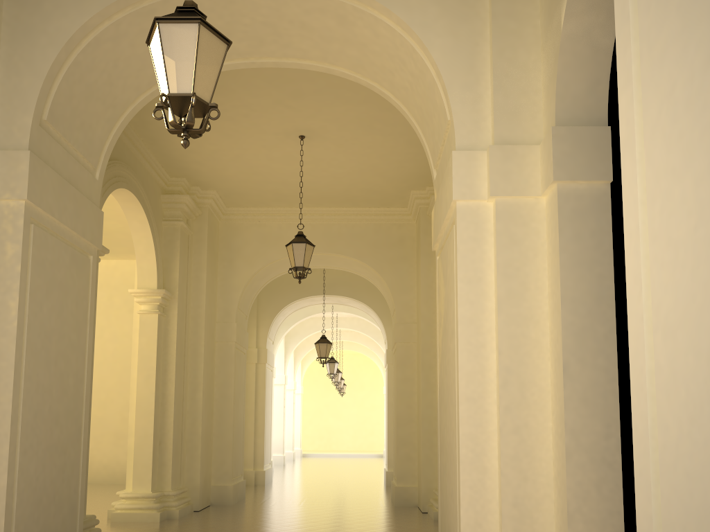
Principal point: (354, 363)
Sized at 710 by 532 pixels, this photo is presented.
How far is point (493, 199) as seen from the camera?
4.97m

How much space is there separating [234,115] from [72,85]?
432cm

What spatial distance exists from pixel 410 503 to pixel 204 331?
5.69 m

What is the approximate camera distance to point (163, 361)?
1171 centimetres

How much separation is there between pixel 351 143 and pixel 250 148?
180 centimetres

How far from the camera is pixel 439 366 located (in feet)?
19.8

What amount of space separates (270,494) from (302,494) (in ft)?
2.61

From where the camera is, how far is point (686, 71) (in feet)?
4.83

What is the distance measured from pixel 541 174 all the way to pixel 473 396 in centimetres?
188

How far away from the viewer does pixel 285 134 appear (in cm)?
1022

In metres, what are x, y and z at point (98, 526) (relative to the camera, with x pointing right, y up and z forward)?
(-4.35, -2.78, 10.27)

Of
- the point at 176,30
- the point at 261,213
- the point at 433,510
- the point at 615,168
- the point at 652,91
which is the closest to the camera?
the point at 652,91

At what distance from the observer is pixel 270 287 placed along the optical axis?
718 inches

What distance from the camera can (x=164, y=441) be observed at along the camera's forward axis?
11548 millimetres

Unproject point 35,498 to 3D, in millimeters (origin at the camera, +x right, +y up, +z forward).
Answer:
(-2766, -1173, 5248)

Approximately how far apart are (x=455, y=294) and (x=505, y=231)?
0.64 m

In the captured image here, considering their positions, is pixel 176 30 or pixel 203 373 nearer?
pixel 176 30

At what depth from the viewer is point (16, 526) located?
496cm

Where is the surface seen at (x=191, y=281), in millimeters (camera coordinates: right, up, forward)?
(-3408, 1689, 12619)

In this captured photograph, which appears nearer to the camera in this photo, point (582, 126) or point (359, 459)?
point (582, 126)

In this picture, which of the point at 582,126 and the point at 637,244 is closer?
the point at 637,244

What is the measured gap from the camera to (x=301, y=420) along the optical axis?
1358 inches

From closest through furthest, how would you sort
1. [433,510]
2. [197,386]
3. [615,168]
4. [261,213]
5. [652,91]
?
[652,91]
[615,168]
[433,510]
[197,386]
[261,213]
